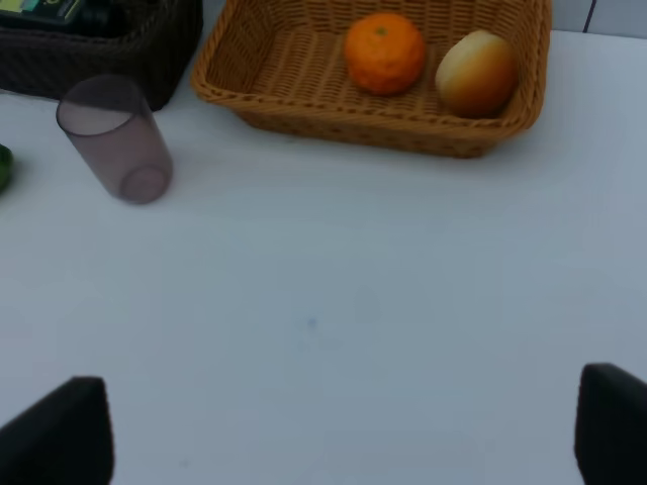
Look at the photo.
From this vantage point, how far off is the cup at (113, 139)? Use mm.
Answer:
Around 473 mm
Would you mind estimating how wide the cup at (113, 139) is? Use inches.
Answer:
Around 2.5 in
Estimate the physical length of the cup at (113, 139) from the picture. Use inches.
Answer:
Around 4.5 in
